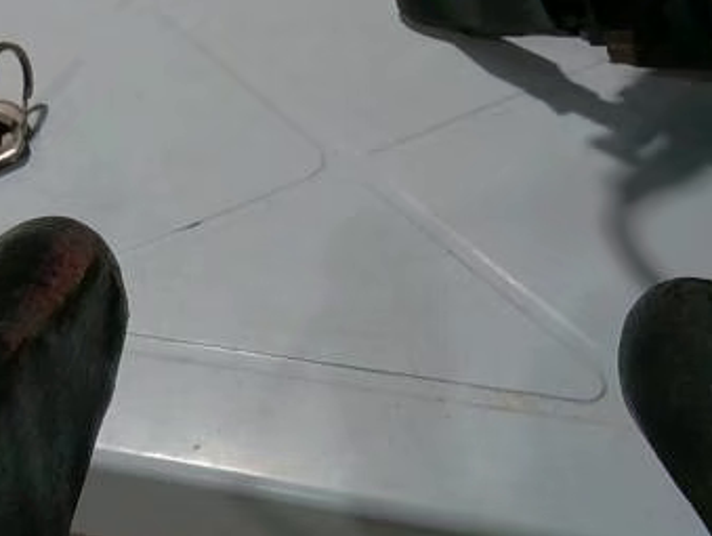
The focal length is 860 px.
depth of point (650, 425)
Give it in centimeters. Measured from the camera, point (650, 425) is 10.2 centimeters away.
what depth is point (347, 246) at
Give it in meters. In this image, the depth of point (347, 246) is roughly 0.218 meters.
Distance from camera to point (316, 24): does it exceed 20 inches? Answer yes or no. no
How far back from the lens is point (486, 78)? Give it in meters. In this image, the depth of point (486, 78) is roughly 0.262 meters.
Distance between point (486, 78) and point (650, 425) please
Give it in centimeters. As the crow flies, point (486, 78) to point (650, 425) is 17.7 centimeters.
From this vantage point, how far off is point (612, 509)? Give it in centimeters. The camera sees point (612, 509) at a depth of 17.1 centimeters.
